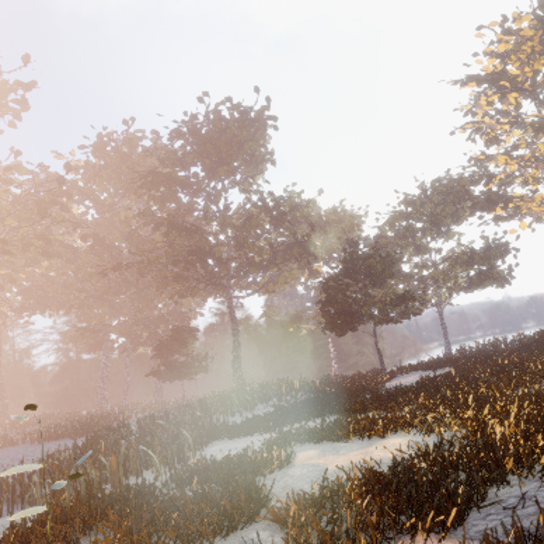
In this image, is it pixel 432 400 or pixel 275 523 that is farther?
pixel 432 400

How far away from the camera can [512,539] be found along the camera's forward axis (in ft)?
15.7

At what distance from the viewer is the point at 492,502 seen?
18.0 feet

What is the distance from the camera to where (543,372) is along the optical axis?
45.5 feet

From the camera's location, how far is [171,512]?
8.18 metres

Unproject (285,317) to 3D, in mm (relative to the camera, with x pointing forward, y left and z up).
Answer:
(51049, -1758, -5118)

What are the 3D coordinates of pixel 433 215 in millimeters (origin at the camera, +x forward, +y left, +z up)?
(45013, -16915, 5920)

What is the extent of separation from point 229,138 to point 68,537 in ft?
119

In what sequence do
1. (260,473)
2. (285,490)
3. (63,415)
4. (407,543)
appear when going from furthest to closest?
(63,415) → (260,473) → (285,490) → (407,543)

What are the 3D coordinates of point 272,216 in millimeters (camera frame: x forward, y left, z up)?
(38938, -249, 4837)

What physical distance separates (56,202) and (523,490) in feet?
141

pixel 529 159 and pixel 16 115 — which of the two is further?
pixel 16 115

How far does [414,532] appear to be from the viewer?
500 centimetres

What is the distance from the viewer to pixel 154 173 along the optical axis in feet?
133

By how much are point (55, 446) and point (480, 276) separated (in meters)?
37.4

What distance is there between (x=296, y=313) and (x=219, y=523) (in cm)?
4690

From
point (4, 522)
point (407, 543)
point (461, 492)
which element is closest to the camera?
point (407, 543)

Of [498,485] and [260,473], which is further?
[260,473]

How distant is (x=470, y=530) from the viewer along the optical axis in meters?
5.22

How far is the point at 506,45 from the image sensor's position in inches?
1607

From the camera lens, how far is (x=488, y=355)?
26182 mm

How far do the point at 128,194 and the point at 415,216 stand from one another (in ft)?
116

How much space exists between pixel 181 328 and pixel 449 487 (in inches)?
1609
